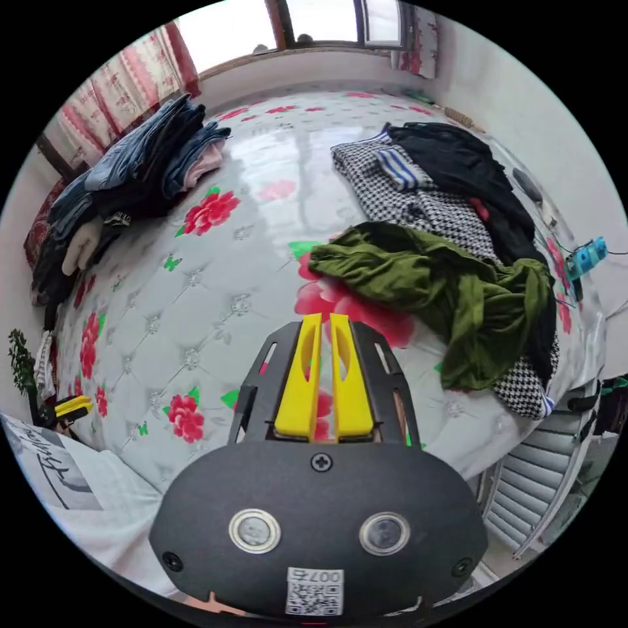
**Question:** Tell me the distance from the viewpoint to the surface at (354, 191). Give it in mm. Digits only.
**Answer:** 262

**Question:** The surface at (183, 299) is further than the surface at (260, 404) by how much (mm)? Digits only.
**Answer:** 167

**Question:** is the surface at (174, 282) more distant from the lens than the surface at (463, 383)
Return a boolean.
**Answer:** true

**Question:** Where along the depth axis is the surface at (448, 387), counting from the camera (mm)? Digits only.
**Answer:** 176

